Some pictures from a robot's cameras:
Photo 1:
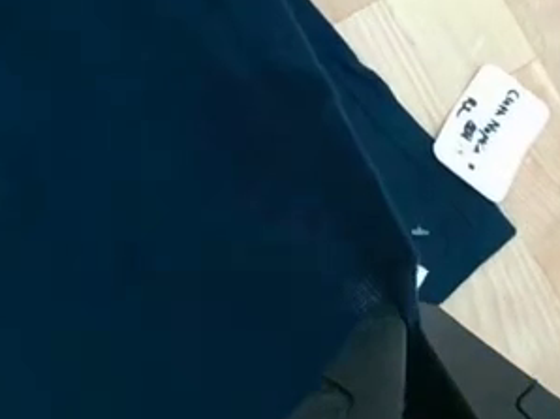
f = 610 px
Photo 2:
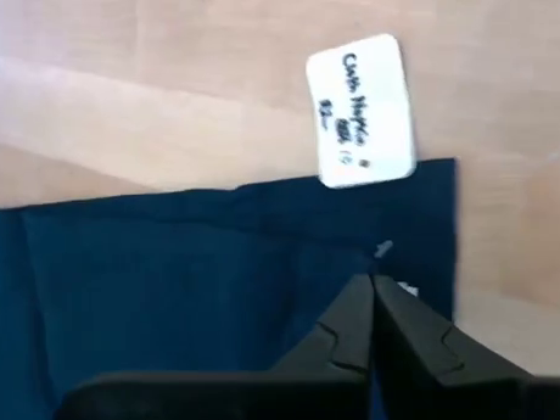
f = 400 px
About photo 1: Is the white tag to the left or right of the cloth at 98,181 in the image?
Right

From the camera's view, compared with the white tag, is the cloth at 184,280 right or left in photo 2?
Left

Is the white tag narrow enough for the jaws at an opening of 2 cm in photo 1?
No

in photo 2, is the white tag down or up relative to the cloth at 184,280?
Up

